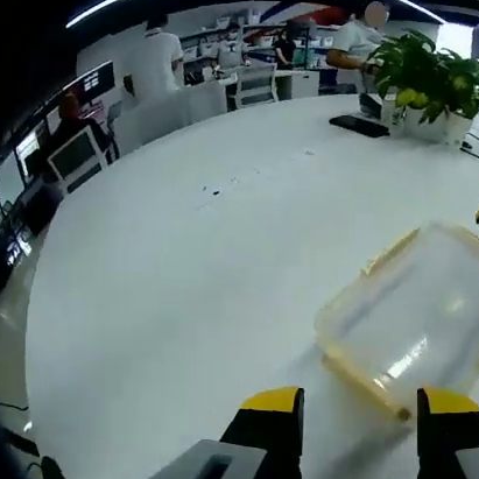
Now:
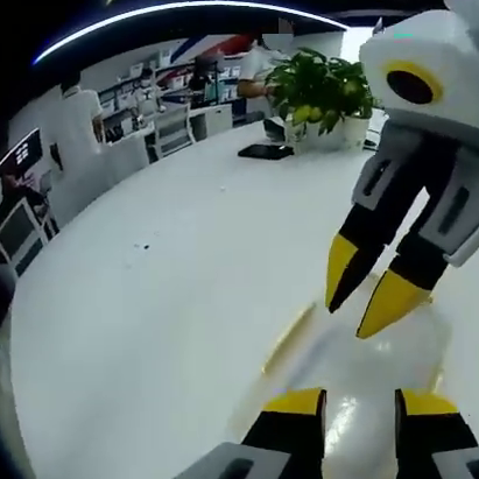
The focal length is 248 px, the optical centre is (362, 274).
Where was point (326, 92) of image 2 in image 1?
[433, 81]
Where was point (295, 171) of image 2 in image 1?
[389, 153]
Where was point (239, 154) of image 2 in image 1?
[330, 121]
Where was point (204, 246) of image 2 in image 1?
[282, 208]
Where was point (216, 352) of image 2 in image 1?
[275, 335]
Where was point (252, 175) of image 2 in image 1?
[342, 145]
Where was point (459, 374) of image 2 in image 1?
out of view
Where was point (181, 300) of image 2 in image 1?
[244, 262]
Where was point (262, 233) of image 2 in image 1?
[351, 211]
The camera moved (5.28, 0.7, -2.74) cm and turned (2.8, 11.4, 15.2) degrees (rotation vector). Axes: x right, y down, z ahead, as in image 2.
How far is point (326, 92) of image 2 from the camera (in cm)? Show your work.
Match in image 1: (433, 81)
Lens distortion: too large to triangulate
Estimated depth ≈ 52.4 cm
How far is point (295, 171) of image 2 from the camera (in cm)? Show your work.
Match in image 1: (389, 153)
Lens distortion: too large to triangulate
Estimated depth ≈ 53.5 cm
